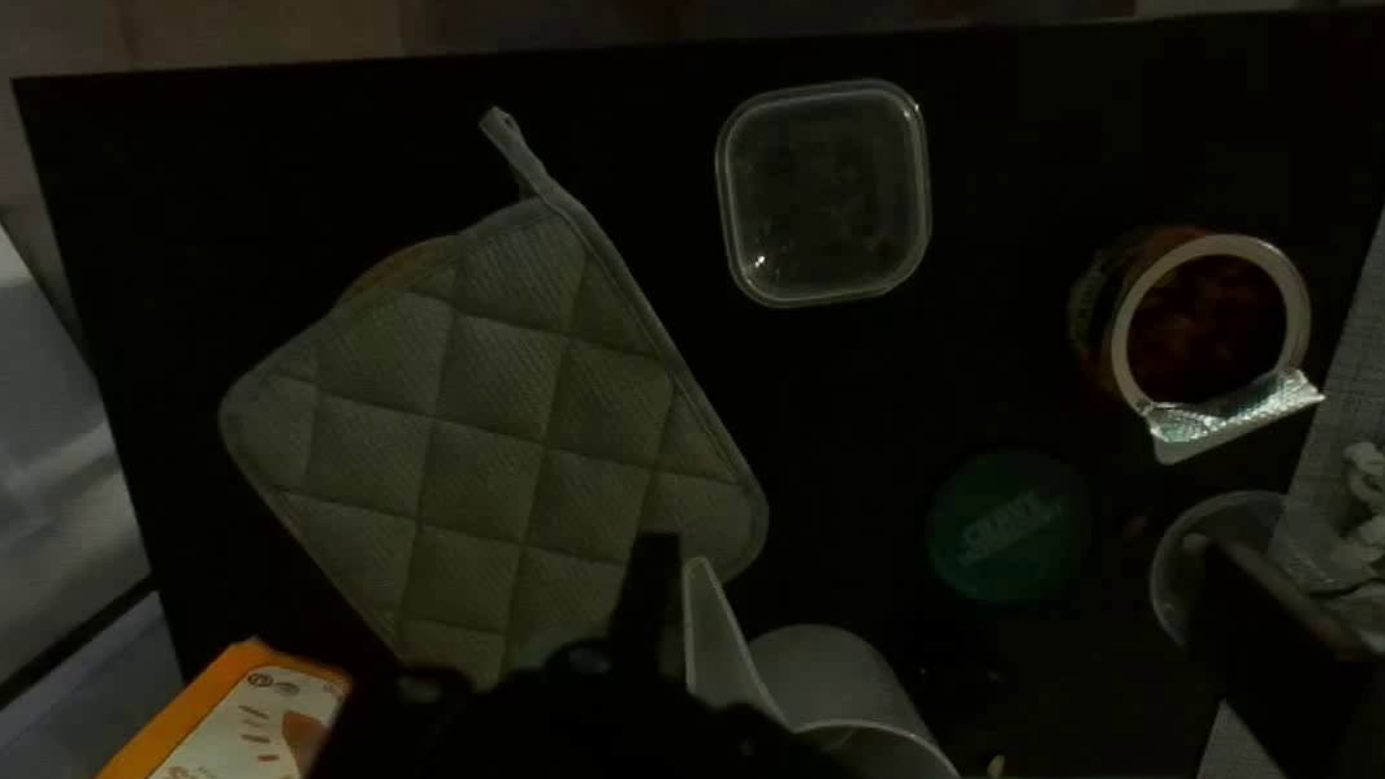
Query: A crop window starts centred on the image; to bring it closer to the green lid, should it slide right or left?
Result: Right
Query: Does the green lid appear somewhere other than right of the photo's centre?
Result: No
